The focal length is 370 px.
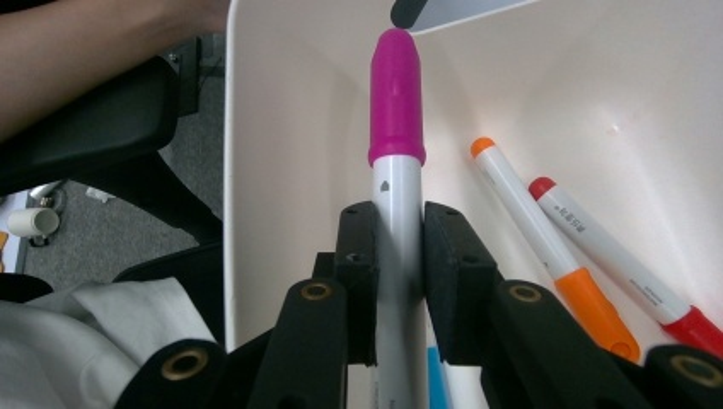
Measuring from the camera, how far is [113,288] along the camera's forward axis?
1.217 feet

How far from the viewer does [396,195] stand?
0.104 m

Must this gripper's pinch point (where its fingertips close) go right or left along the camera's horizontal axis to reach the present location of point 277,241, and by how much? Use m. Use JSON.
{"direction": "left", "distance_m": 0.034}

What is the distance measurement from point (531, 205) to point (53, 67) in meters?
0.323

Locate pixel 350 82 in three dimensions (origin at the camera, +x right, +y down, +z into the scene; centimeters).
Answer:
(-0.5, -5.9, 18.0)

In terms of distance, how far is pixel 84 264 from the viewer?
1.096 meters

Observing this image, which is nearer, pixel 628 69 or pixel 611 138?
pixel 628 69

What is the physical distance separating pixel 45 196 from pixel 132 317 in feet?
3.875

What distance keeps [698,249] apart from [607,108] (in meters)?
0.086

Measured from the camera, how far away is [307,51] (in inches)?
5.91

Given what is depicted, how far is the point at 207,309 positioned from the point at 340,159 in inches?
9.91

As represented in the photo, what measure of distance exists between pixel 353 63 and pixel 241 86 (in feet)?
0.261

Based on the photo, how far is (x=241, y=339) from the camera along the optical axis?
0.222 feet

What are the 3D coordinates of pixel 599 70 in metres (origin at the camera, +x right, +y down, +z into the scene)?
(0.126, -0.071, 0.194)

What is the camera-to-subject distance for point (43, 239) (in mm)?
1142

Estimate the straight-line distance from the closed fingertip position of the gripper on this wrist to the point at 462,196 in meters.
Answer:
0.121

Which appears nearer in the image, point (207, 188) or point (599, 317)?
point (599, 317)

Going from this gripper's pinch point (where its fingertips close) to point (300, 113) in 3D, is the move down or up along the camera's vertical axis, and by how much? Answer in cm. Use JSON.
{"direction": "up", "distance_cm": 4.2}

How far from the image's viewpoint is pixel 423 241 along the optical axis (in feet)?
0.338

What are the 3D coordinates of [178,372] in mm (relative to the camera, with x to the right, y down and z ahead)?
(-27, 25, 55)

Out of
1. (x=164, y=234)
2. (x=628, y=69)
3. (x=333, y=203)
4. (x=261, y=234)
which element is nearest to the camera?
(x=261, y=234)

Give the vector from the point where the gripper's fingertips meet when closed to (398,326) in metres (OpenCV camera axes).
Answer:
(0.000, 0.023, -0.022)

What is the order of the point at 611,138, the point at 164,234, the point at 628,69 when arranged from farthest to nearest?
1. the point at 164,234
2. the point at 611,138
3. the point at 628,69

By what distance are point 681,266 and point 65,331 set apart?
442 mm

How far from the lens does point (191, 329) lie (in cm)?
33.1

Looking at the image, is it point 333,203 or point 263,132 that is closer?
point 263,132

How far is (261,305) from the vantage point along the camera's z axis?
94 mm
